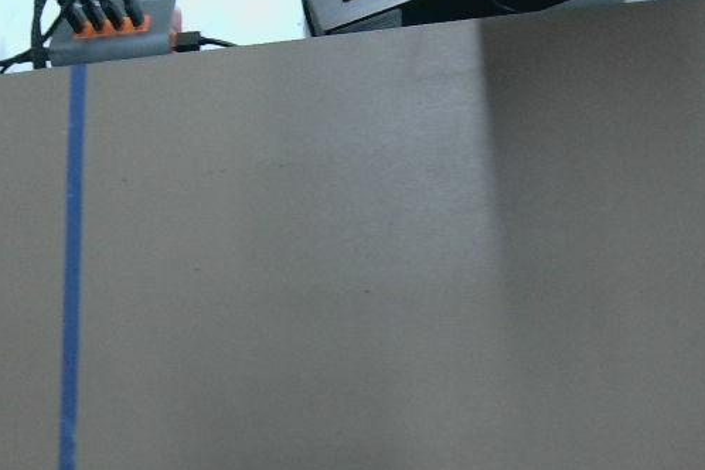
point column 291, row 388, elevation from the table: 0.000 m
